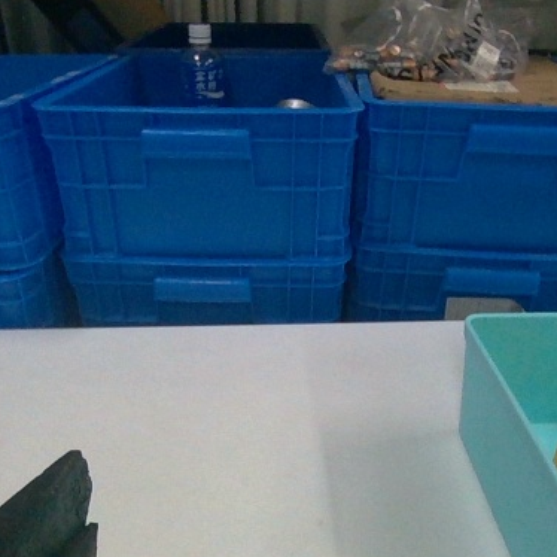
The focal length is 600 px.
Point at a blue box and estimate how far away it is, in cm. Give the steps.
Pixel: (161, 177)
Edge pixels: (53, 154), (351, 157)
Span in pixels = √((351 − 53)² + (157 − 154)²) = 298 px
Physical span ≈ 29.1 cm
Depth = focal length × physical span ÷ span in pixels = 600 × 29.1 ÷ 298 = 58.6 cm
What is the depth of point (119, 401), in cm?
51.7
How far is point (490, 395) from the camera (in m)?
0.39
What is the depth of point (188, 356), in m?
0.57
